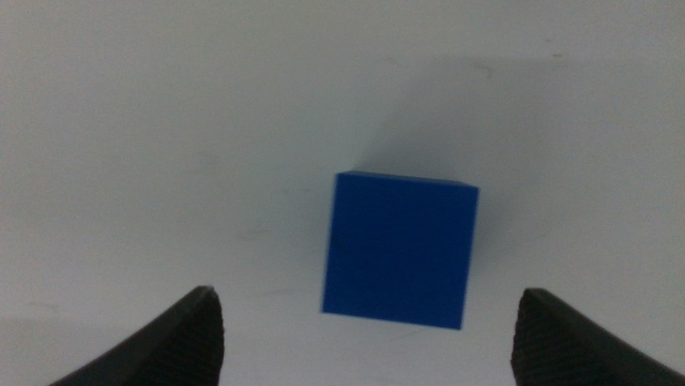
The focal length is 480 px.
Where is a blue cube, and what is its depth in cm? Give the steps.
Location: (400, 249)
Edge pixels: (390, 321), (408, 177)
Size in the image = √((408 − 390)² + (321 − 177)²) = 145 px
Real size ≈ 4.8 cm
Distance = focal length × real size ÷ size in the image = 480 × 4.8 ÷ 145 = 15.9 cm
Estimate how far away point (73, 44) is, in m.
0.226
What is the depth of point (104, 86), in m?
0.225
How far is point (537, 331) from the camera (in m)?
0.106
